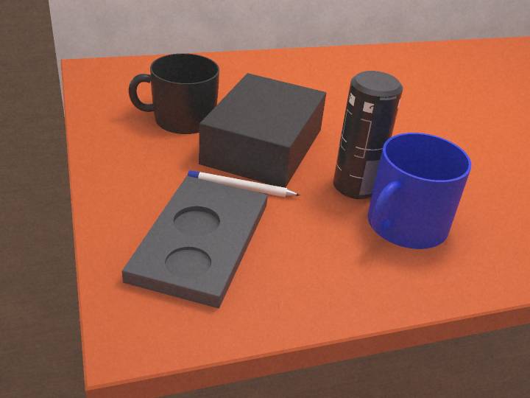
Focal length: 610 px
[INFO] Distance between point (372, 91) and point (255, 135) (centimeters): 14
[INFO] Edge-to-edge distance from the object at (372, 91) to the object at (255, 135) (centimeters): 4
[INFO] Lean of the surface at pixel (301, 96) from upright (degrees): 90
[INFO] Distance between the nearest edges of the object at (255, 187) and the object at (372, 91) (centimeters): 5
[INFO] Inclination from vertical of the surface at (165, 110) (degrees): 3
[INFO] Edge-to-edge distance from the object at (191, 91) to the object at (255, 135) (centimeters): 2
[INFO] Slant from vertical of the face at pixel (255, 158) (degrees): 0
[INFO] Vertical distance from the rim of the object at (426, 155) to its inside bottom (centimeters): 8
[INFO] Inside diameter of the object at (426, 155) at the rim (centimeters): 8
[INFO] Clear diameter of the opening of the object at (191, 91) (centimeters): 8
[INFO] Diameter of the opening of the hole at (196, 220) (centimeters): 5
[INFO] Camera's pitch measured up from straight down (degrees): 53
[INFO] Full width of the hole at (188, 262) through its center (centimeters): 4
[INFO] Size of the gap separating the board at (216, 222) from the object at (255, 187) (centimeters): 1
